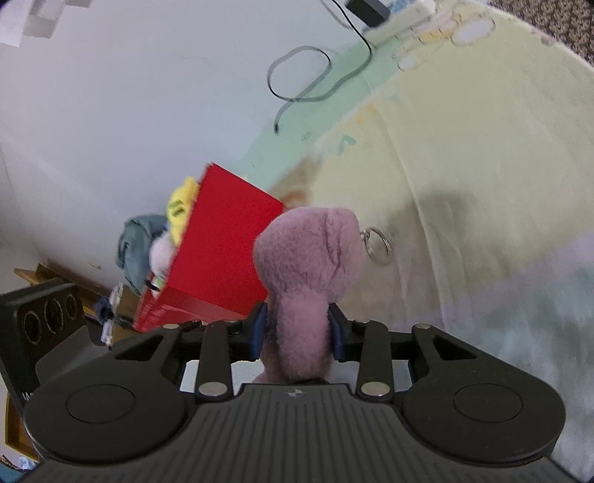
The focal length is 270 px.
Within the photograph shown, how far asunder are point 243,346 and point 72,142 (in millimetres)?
1143

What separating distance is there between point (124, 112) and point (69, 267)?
75.35 inches

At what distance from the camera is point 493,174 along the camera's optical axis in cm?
15.1

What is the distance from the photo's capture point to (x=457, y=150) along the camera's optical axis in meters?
0.185

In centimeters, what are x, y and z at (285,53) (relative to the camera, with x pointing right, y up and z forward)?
(-2.8, 43.6, 53.9)

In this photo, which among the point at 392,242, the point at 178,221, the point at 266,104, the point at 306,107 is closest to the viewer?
the point at 392,242

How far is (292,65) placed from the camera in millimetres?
565

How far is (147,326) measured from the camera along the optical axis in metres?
0.367

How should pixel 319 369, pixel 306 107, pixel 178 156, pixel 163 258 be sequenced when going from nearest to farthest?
pixel 319 369 → pixel 163 258 → pixel 306 107 → pixel 178 156

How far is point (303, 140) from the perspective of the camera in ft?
1.545

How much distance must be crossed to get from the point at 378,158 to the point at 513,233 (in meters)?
0.170

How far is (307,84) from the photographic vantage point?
60.6 centimetres

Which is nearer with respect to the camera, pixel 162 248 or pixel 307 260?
pixel 307 260

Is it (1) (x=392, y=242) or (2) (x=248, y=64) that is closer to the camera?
(1) (x=392, y=242)

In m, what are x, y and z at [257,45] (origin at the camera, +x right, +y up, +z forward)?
(-0.092, 0.453, 0.522)

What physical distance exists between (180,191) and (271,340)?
26.9 cm

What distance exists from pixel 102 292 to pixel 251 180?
2.395m

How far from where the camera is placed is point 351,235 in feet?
0.451

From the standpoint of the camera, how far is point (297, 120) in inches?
21.71

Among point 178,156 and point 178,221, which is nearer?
point 178,221

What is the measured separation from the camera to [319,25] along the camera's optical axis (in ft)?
1.549

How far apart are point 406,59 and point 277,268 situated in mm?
346

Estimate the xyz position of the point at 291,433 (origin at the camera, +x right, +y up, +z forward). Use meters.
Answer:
(-0.001, -0.038, 0.045)
